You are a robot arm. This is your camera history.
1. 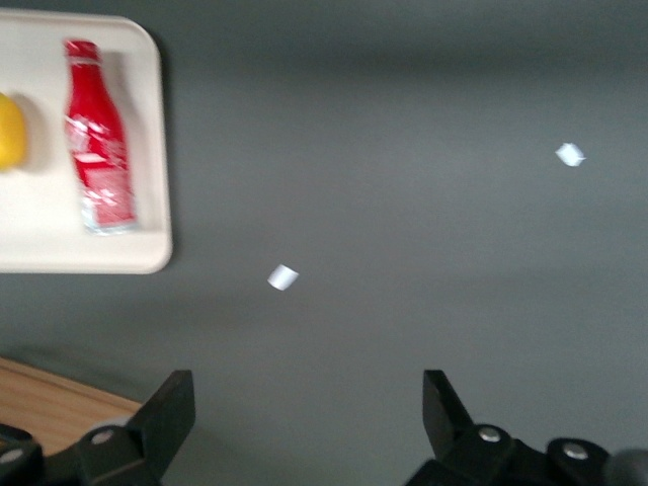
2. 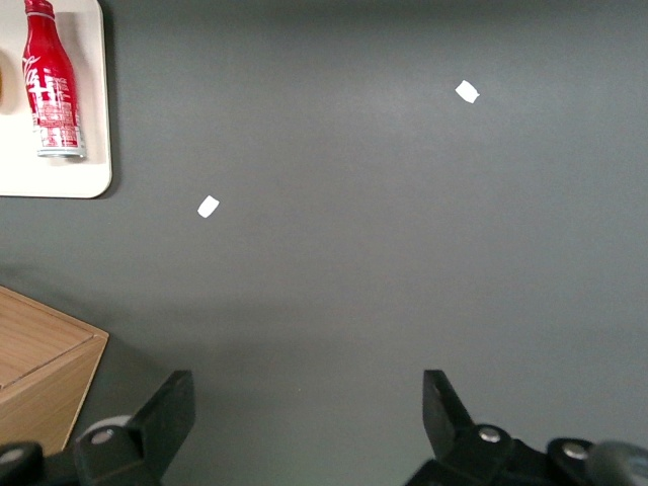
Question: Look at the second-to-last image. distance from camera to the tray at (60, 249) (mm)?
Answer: Approx. 448mm

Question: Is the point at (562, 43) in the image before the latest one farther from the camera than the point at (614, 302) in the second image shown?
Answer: No

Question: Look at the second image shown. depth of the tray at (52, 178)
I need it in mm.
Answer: Approx. 532mm

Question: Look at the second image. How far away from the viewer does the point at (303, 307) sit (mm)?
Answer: Approx. 547mm

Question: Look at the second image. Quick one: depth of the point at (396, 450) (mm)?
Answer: Approx. 573mm

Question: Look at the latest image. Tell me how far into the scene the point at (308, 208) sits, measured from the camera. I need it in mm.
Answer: Approx. 530mm

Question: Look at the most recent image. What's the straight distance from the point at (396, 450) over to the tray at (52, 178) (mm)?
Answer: Approx. 623mm

